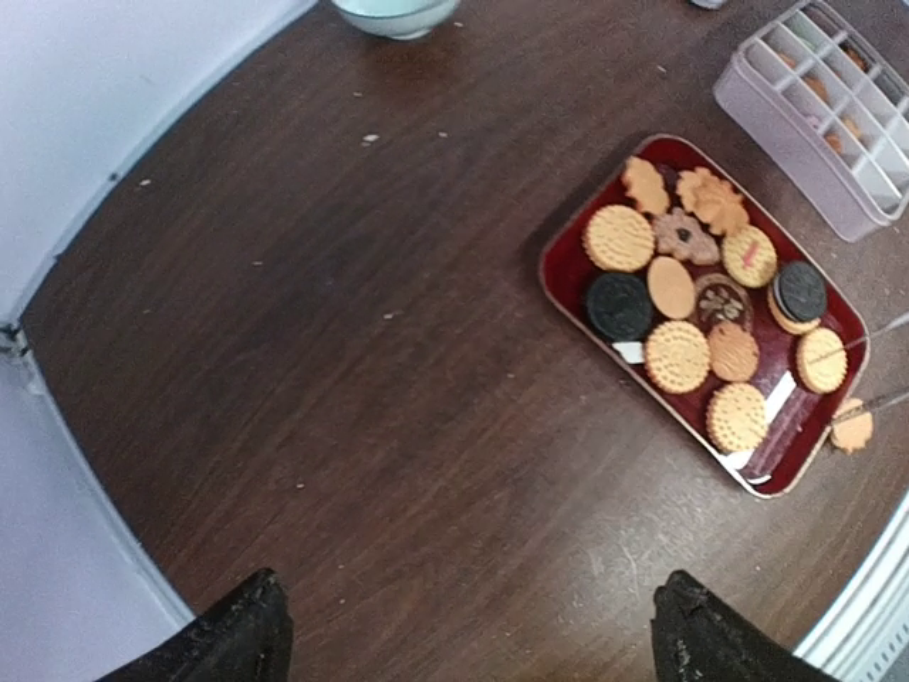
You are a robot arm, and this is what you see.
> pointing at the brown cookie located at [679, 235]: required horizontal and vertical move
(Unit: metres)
Right 0.144 m, then up 0.038 m.
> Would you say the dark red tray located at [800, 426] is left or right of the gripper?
Right.
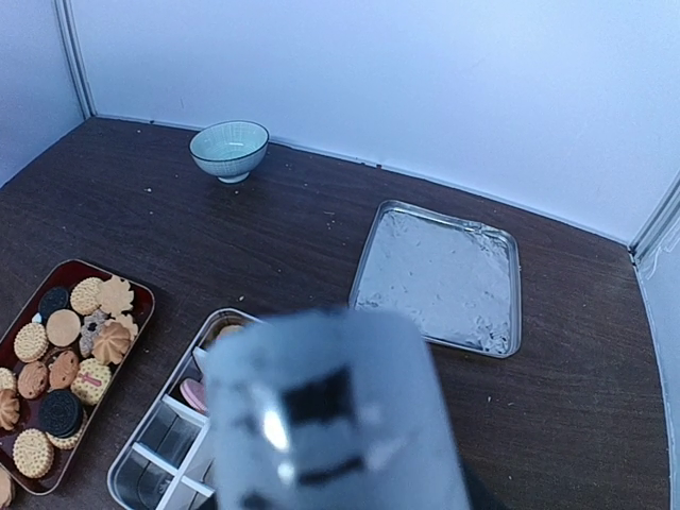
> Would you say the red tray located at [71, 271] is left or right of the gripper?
Left.
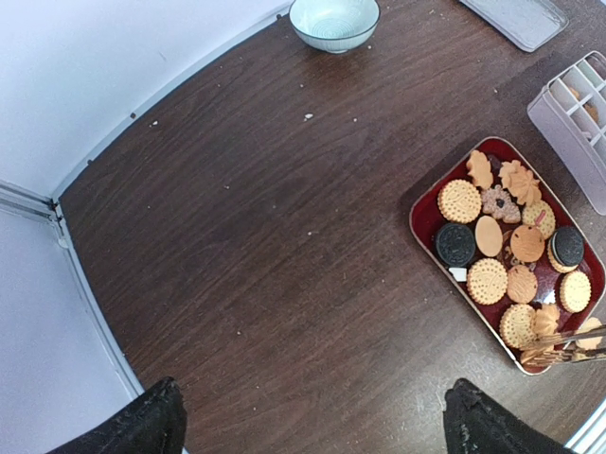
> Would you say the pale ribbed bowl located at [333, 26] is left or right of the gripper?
Right.
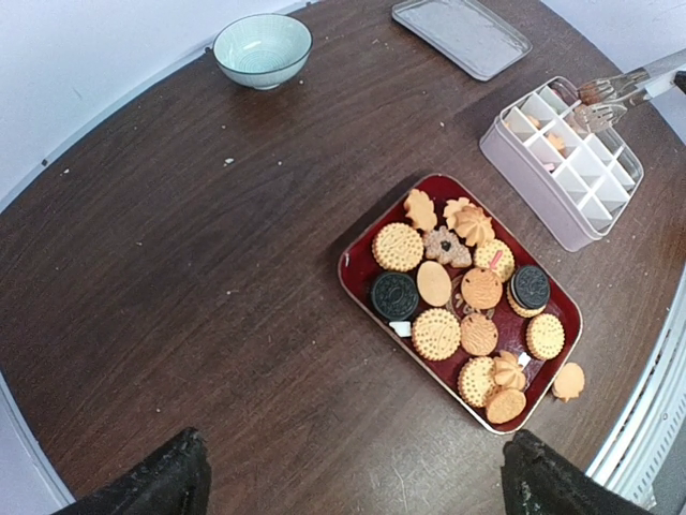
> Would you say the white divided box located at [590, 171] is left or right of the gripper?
Right.
